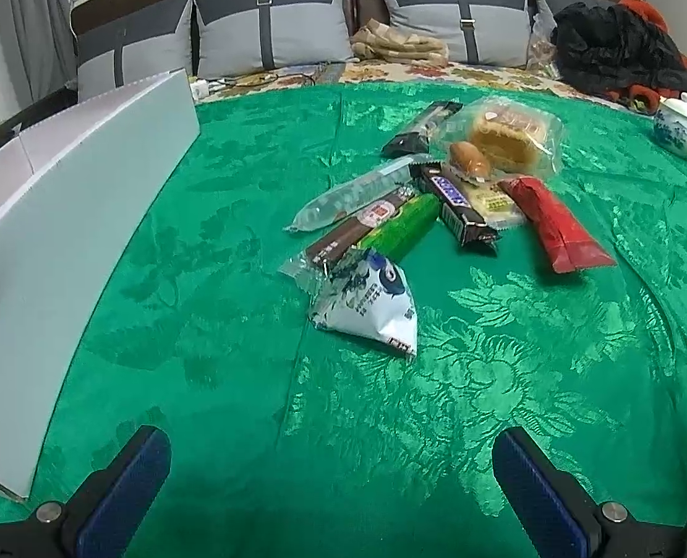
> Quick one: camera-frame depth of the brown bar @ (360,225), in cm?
23.6
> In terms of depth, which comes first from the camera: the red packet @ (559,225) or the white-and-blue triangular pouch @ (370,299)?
white-and-blue triangular pouch
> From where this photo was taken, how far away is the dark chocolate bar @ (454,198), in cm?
24.9
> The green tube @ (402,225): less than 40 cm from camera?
Yes.
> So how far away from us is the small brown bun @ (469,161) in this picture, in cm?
26.2
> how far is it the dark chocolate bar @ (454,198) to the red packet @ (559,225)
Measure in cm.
7.4
